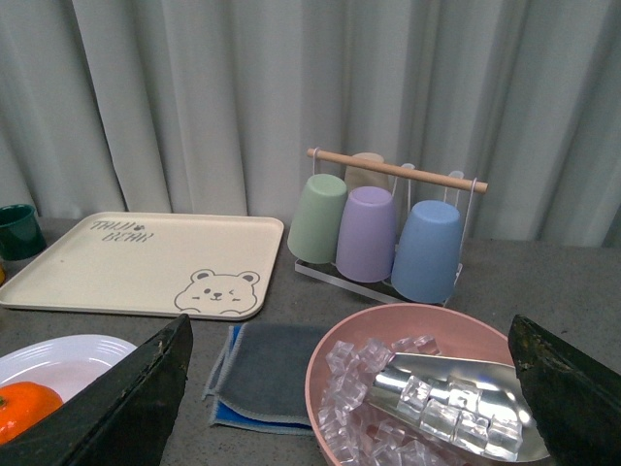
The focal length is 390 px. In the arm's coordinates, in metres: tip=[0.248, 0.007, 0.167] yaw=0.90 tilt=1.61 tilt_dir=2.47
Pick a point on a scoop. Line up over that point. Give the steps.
Scoop: pixel (499, 385)
Where the gripper would land: below the image
Error right in the image ~ 0.137 m
Error up in the image ~ 0.137 m
Image right, in the arm's axes = (cos(yaw), sin(yaw)) = (cos(0.90), sin(0.90)) = (0.622, 0.783)
Image up, in the arm's axes = (-sin(yaw), cos(yaw)) = (-0.783, 0.622)
Move = error right * image right + error up * image up = 0.137 * (0.622, 0.783) + 0.137 * (-0.783, 0.622) = (-0.022, 0.192) m
New position = tip + move = (0.248, 0.007) + (-0.022, 0.192) = (0.226, 0.199) m
Length of the move = sqrt((-0.022)**2 + 0.192**2) = 0.193 m
Already lined up (within 0.02 m)? 0.193 >= 0.02, so no
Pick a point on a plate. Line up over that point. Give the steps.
Plate: pixel (65, 363)
Where the gripper would land: below the image
Error right in the image ~ -0.284 m
Error up in the image ~ 0.229 m
Image right, in the arm's axes = (cos(yaw), sin(yaw)) = (cos(0.90), sin(0.90)) = (0.622, 0.783)
Image up, in the arm's axes = (-sin(yaw), cos(yaw)) = (-0.783, 0.622)
Move = error right * image right + error up * image up = -0.284 * (0.622, 0.783) + 0.229 * (-0.783, 0.622) = (-0.356, -0.080) m
New position = tip + move = (0.248, 0.007) + (-0.356, -0.080) = (-0.108, -0.073) m
Length of the move = sqrt((-0.356)**2 + (-0.080)**2) = 0.365 m
Already lined up (within 0.02 m)? 0.365 >= 0.02, so no
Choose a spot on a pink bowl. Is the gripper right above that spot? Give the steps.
Pink bowl: pixel (462, 337)
Where the gripper would land: below the image
Error right in the image ~ 0.136 m
Error up in the image ~ 0.211 m
Image right, in the arm's axes = (cos(yaw), sin(yaw)) = (cos(0.90), sin(0.90)) = (0.622, 0.783)
Image up, in the arm's axes = (-sin(yaw), cos(yaw)) = (-0.783, 0.622)
Move = error right * image right + error up * image up = 0.136 * (0.622, 0.783) + 0.211 * (-0.783, 0.622) = (-0.081, 0.238) m
New position = tip + move = (0.248, 0.007) + (-0.081, 0.238) = (0.167, 0.245) m
Length of the move = sqrt((-0.081)**2 + 0.238**2) = 0.251 m
Lined up (within 0.02 m)? 0.251 >= 0.02, so no
